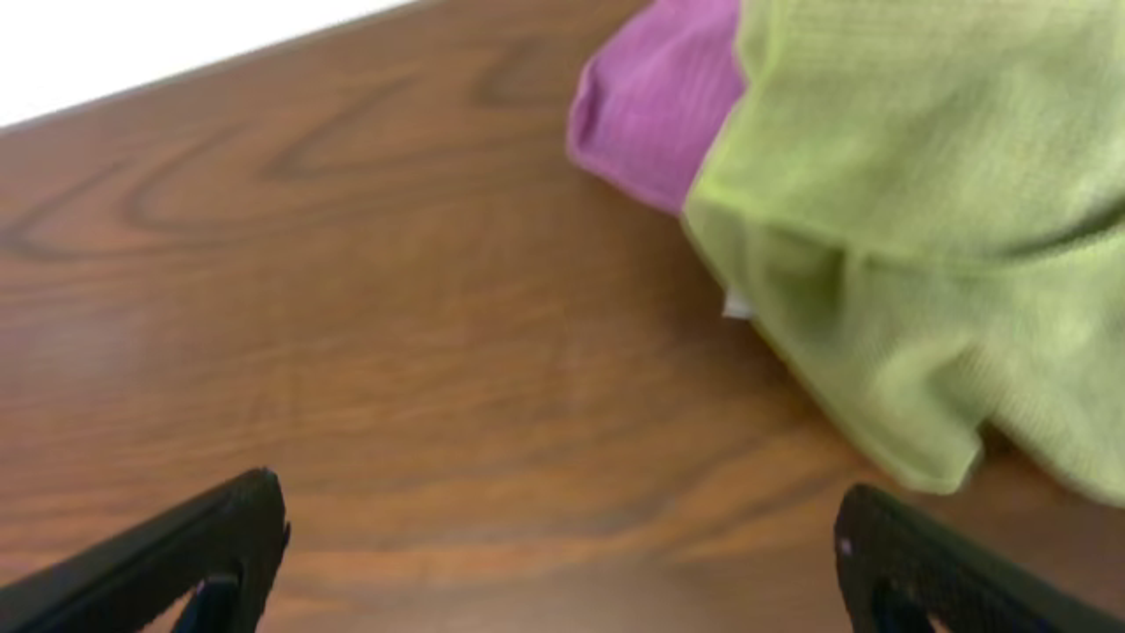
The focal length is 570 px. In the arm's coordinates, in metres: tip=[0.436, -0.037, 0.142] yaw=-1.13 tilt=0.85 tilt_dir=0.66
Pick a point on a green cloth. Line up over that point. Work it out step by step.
Green cloth: at (907, 192)
Going straight down, the gripper lands at: (645, 539)
Offset right in the image: about 0.101 m
Offset up in the image: about 0.108 m
Image right, in the arm's axes = (cos(yaw), sin(yaw)) = (cos(-1.13), sin(-1.13)) = (0.427, -0.904)
Image up, in the arm's axes = (-sin(yaw), cos(yaw)) = (0.904, 0.427)
Move = offset right * image right + offset up * image up = 0.101 * (0.427, -0.904) + 0.108 * (0.904, 0.427) = (0.141, -0.045) m
New position = tip + move = (0.436, -0.037) + (0.141, -0.045) = (0.577, -0.082) m
Length of the move = sqrt(0.141^2 + (-0.045)^2) = 0.148 m
Already lined up (within 0.02 m)? 0.148 >= 0.02, so no
